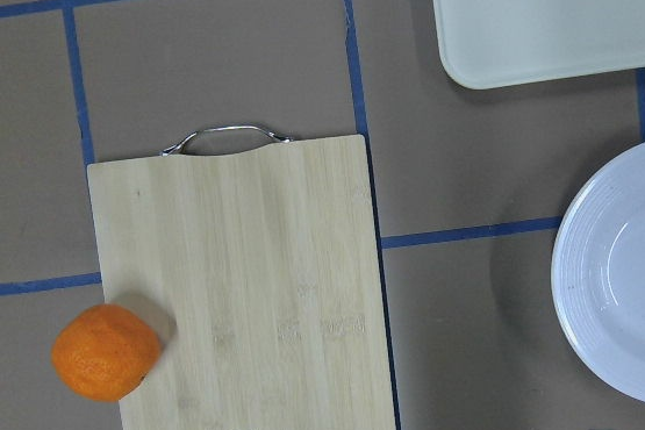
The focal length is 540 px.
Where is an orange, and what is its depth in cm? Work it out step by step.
Pixel: (105, 352)
Endpoints: (71, 323), (139, 383)
Size in pixels = sqrt((139 - 71)^2 + (383 - 323)^2) = 91 px
Real size ≈ 7.0 cm
Depth = focal length * real size / size in pixels = 540 * 7.0 / 91 = 41.5 cm
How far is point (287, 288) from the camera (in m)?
0.47
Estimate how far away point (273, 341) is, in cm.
47.8
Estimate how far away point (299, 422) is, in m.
0.48
